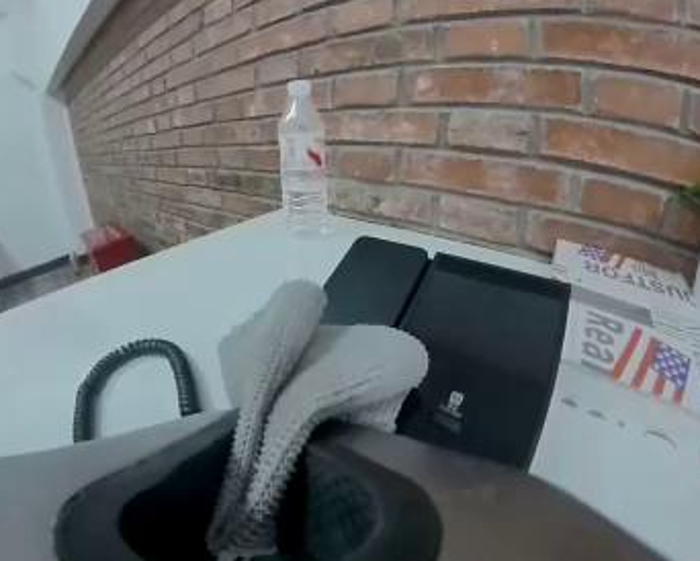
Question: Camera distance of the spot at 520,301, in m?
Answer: Close to 0.146 m.

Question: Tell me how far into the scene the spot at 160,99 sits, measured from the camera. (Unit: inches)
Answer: I'd say 29.2 in.

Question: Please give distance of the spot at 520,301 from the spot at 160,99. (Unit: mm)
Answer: I get 1054 mm.

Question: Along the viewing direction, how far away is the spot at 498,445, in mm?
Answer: Somewhere near 110 mm.

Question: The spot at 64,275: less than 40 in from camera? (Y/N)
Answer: N

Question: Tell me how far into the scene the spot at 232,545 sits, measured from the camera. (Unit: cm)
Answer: Around 7.6 cm.

